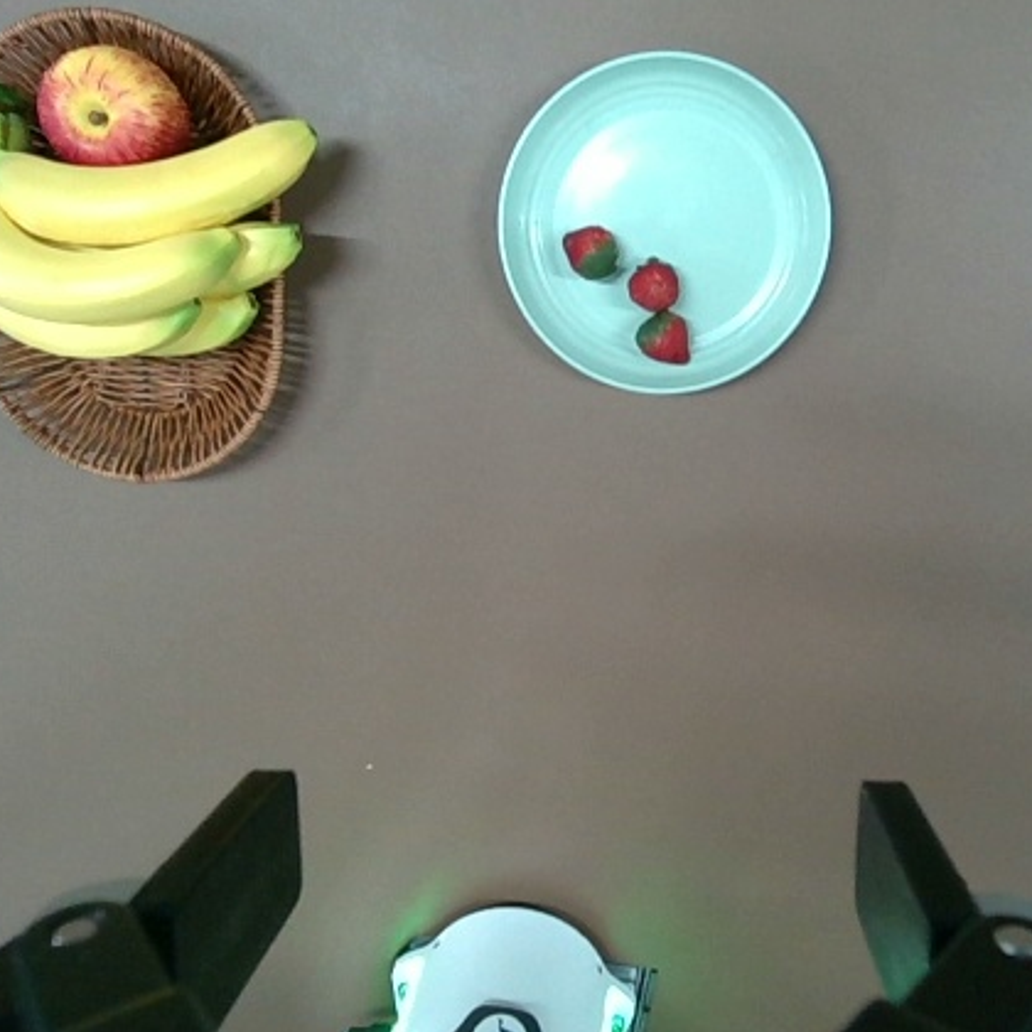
Question: What is wider in real life, the plate at (672,151) or the apple?
Answer: plate

Question: Which way, left or right, should the small red strawberry at (590,244) be dragged across the image to reach the apple?
Answer: left

Question: If the apple were picked up and set down at the plate at (672,151), which way would it have moved across the image: left or right?
Answer: right

Question: With the brown wicker basket at (121,416) as the reference, is the plate at (672,151) to its left or right in the image?
Answer: right

Question: Which way in the image, up or down, should the robot move the brown wicker basket at (121,416) to put it at the small red strawberry at (590,244)?
Answer: up

Question: In image coordinates, must the brown wicker basket at (121,416) move up or down to reach the plate at (672,151)?
Answer: up

Question: Using the brown wicker basket at (121,416) as the origin, is the apple up or down along the image's vertical axis?
Answer: up

